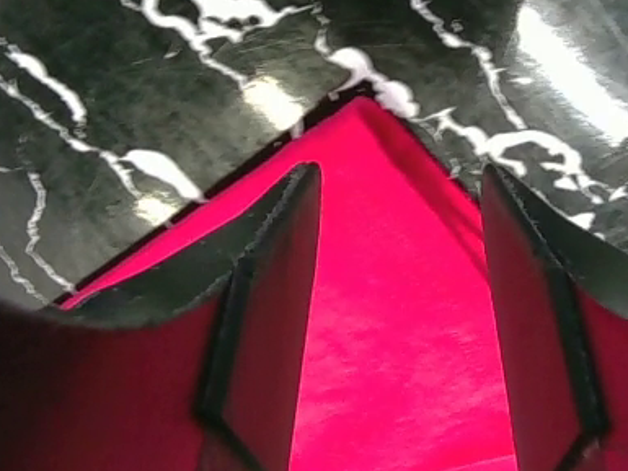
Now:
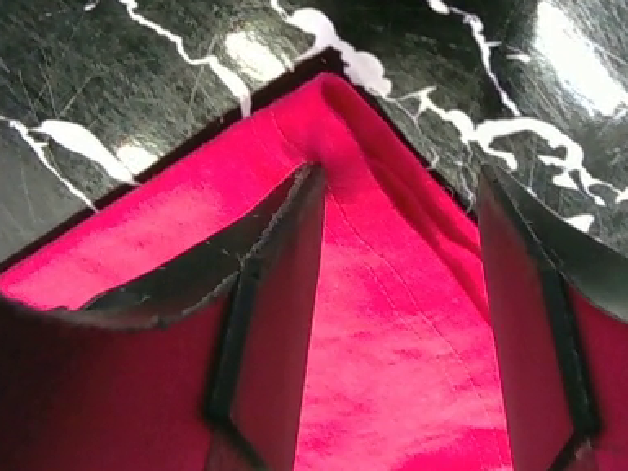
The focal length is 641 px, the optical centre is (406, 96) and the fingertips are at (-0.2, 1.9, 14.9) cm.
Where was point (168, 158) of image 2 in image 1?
[231, 177]
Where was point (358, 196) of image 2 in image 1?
[391, 203]
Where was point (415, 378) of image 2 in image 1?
[444, 366]
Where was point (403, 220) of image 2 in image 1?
[431, 223]
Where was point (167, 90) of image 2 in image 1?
[232, 120]
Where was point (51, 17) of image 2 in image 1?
[139, 64]
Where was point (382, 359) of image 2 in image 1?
[415, 348]
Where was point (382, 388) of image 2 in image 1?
[415, 377]
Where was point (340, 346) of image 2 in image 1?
[377, 337]
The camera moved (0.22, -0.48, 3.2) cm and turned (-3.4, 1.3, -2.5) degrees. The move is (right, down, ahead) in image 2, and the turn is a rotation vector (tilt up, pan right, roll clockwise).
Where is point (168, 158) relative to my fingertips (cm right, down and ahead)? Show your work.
Match in image 1: (231, 177)
Lens distortion: small
Without the rotation = (231, 177) rotated by (3.4, -1.3, 2.5) degrees = (214, 131)
Parallax in x = 214 - 168 = 46 px
Pixels from centre = 214 - 406 = -192 px
Depth = (focal length · move right - pixels from centre · move ahead) / parallax = (641 · 0.22 - (-192) · 3.2) / 46 = (141.02 - (-614.4)) / 46 = 755.42 / 46 = 16.4 cm
Right of the camera = (x - centre x) · depth / focal length = (168 - 406) · 16.4 / 641 = -6.1 cm
Down from the camera = (y - centre y) · depth / focal length = (158 - 96) · 16.4 / 641 = 1.6 cm
Offset = (right, down, depth) - fingertips = (-6.1, 1.6, 16.4) - (-0.2, 1.9, 14.9) = (-5.9, -0.3, 1.5) cm
Between the fingers? no
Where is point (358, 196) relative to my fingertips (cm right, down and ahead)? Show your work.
Match in image 1: (391, 203)
Lens distortion: small
Without the rotation = (391, 203) rotated by (3.4, -1.3, 2.5) degrees = (373, 163)
Parallax in y = 163 - 196 = -33 px
Pixels from centre = 163 - 96 = 67 px
Depth = (focal length · move down - pixels from centre · move ahead) / parallax = (641 · (-0.48) - 67 · 3.2) / (-33) = (-307.68 - 214.4) / (-33) = -522.08 / (-33) = 15.8 cm
Right of the camera = (x - centre x) · depth / focal length = (358 - 406) · 15.8 / 641 = -1.2 cm
Down from the camera = (y - centre y) · depth / focal length = (196 - 96) · 15.8 / 641 = 2.5 cm
Offset = (right, down, depth) - fingertips = (-1.2, 2.5, 15.8) - (-0.2, 1.9, 14.9) = (-1.0, 0.6, 0.9) cm
Between the fingers? maybe
